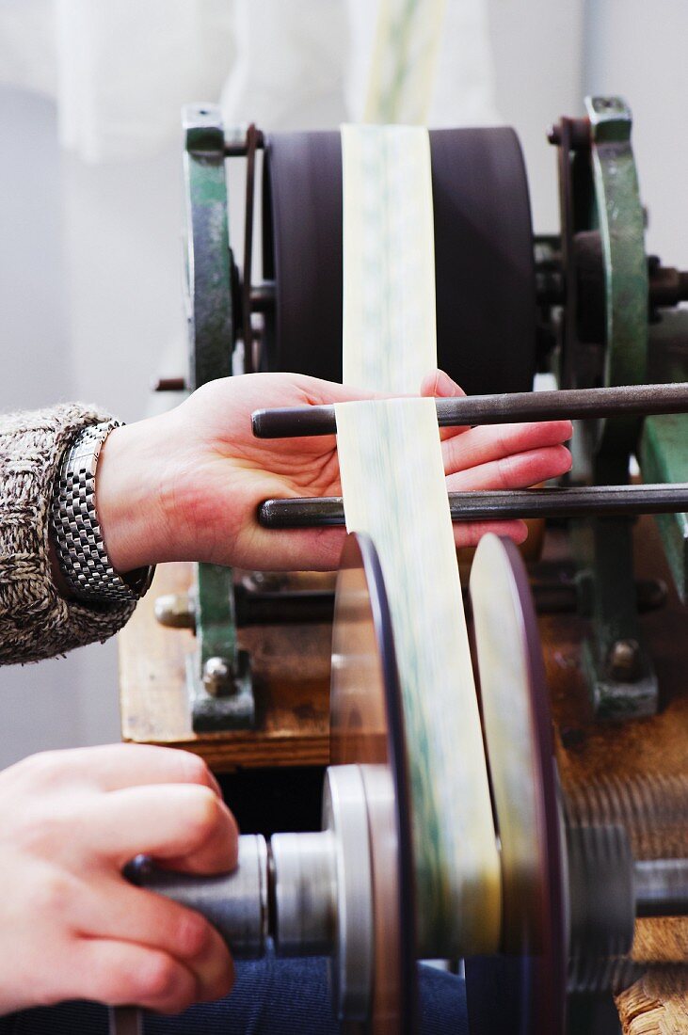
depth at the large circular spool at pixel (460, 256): 1.35 metres
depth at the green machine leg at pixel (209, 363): 1.35 metres
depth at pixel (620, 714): 1.37 metres
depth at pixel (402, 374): 1.30 metres
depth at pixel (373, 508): 1.09 metres
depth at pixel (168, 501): 1.23 metres
